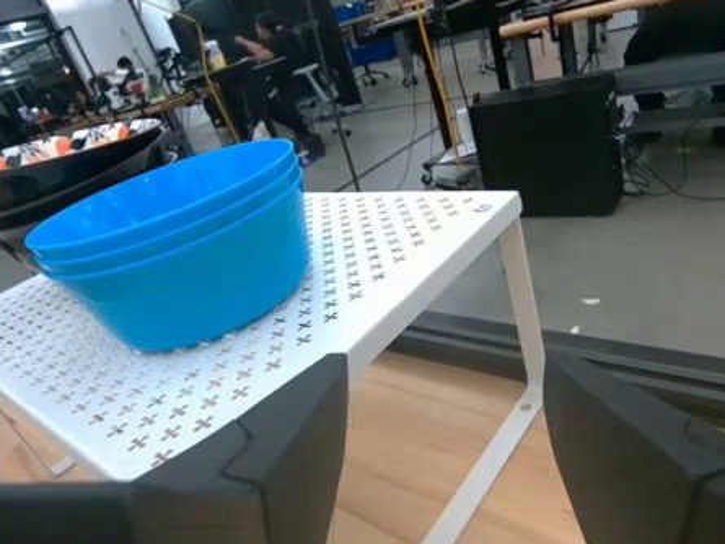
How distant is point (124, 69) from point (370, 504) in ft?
18.489

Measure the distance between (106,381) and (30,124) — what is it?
19.730 ft

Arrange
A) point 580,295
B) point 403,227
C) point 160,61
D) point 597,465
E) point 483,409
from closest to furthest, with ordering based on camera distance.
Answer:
point 597,465 < point 403,227 < point 483,409 < point 580,295 < point 160,61

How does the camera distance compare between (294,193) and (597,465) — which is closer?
(597,465)

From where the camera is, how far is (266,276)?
0.229 meters

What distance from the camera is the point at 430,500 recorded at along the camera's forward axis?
30.2 centimetres

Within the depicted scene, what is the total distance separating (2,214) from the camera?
292 mm

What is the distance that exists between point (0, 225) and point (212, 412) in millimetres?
196

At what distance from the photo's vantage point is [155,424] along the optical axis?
7.49 inches

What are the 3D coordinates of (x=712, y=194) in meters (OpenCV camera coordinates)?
(1.638, -0.363, 2.353)

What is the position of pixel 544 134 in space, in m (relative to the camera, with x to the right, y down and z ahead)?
(0.852, -0.641, 2.419)

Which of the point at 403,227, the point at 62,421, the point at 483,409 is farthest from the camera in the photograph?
the point at 483,409

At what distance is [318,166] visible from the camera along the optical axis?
4.894 meters

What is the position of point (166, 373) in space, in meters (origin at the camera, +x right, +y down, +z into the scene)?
(-0.079, 0.042, 0.220)

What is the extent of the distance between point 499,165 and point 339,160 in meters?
2.469

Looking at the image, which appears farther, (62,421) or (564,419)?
(62,421)

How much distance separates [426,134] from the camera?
4612 millimetres

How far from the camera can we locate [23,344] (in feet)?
0.975

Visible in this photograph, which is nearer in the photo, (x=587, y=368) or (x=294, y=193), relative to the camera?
(x=587, y=368)

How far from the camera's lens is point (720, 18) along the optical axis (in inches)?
89.81

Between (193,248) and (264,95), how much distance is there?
484.9 centimetres

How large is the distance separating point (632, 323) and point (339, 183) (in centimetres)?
288.1

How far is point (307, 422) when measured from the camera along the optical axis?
0.074 metres
